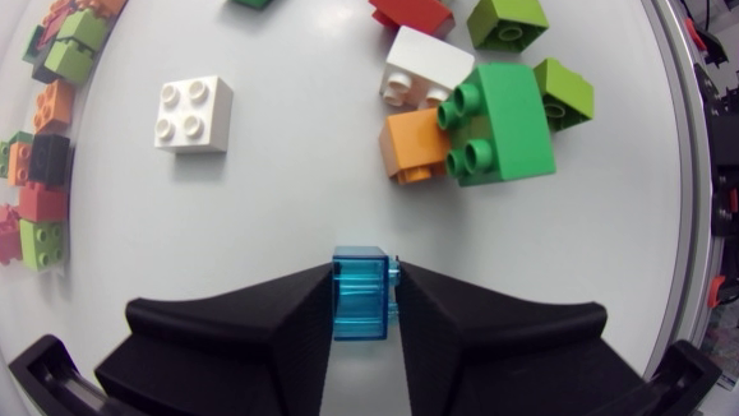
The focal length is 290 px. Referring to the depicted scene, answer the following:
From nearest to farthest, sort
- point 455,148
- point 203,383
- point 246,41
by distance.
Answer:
point 203,383
point 455,148
point 246,41

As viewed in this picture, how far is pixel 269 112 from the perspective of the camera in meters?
0.124

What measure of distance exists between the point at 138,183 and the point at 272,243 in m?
0.085

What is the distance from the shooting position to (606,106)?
5.37 inches

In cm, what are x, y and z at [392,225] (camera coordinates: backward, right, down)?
(-12.8, 1.0, 0.8)

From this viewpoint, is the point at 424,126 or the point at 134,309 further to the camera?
the point at 424,126

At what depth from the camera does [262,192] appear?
12.4 cm

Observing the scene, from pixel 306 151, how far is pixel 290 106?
23 millimetres

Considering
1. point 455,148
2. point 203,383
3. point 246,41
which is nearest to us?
point 203,383

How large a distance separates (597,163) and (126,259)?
283mm

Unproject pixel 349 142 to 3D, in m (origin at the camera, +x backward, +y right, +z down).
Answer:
(-0.126, -0.009, -0.029)

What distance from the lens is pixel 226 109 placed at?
11.8 centimetres

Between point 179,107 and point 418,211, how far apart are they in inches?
4.64

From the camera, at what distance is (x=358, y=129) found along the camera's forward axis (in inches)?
4.97

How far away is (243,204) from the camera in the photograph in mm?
123

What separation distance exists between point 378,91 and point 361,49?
24 mm

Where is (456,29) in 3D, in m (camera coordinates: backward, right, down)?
(-0.129, 0.047, -0.095)

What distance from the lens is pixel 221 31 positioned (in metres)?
0.121

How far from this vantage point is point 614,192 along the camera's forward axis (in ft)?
0.449

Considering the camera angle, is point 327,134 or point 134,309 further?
point 327,134

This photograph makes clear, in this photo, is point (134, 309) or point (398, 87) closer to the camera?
point (134, 309)

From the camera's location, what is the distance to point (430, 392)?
0.171 feet

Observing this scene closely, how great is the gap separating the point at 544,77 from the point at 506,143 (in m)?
0.071
